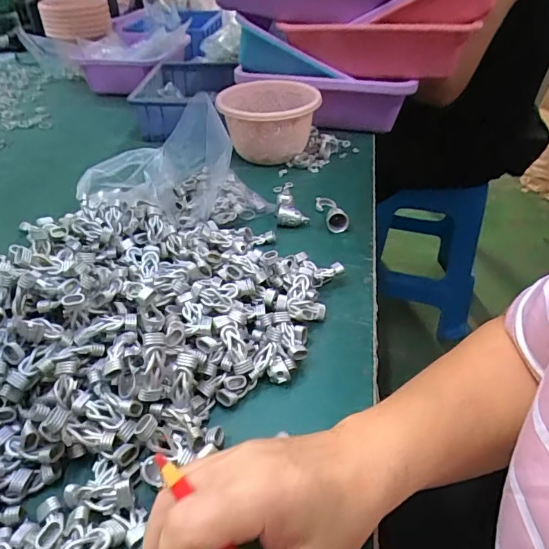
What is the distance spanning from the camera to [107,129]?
0.750 metres

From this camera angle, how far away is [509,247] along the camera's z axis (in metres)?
1.731

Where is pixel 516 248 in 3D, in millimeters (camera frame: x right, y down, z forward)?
(934, -100, 1730)

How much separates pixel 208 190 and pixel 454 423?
0.363 metres

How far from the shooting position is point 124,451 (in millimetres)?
290

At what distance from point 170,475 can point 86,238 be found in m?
0.282

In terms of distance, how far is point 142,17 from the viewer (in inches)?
39.18

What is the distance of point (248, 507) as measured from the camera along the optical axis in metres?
0.198

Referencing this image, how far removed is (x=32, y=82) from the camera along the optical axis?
108.1 cm

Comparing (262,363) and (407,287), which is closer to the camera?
(262,363)

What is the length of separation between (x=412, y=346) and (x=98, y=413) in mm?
1163

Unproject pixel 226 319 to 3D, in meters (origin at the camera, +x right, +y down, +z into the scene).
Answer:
(-0.037, 0.035, 0.348)

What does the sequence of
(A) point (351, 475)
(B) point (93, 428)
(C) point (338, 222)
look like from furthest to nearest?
(C) point (338, 222), (B) point (93, 428), (A) point (351, 475)

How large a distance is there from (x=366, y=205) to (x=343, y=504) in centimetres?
40.0

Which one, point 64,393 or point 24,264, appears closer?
point 64,393

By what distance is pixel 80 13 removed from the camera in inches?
41.23

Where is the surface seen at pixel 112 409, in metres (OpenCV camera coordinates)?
(-0.109, 0.091, 0.302)

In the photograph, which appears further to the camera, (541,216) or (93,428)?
(541,216)

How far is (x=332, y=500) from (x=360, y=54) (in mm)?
578

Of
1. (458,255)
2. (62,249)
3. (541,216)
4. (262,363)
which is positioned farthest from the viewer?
(541,216)

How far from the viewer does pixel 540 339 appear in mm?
283

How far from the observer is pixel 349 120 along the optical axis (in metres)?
0.699

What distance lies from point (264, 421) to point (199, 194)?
0.283 meters
